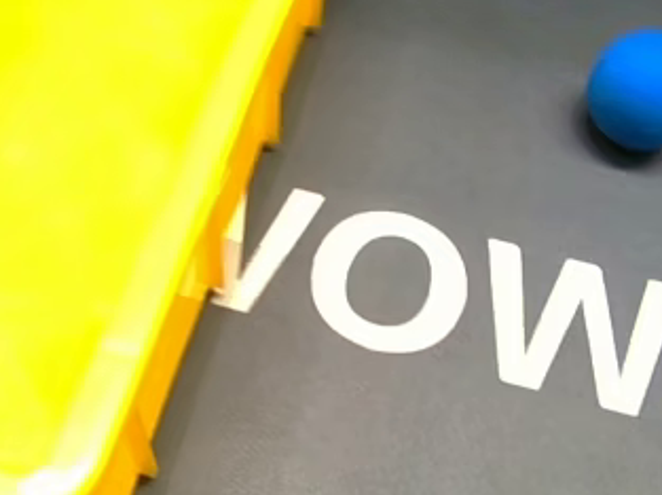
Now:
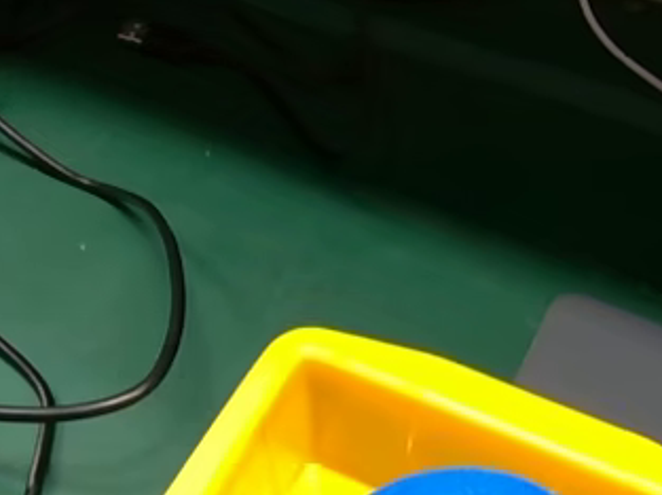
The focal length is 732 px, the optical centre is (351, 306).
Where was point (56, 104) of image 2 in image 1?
out of view
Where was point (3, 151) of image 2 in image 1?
out of view
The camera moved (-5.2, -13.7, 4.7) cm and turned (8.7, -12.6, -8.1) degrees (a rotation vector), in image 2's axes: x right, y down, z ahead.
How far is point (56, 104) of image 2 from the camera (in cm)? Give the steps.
Same point in image 1: out of view, so can't triangulate
Depth by eye ≈ 36.2 cm
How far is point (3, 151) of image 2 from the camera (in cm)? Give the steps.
Same point in image 1: out of view, so can't triangulate
Depth by eye ≈ 34.1 cm
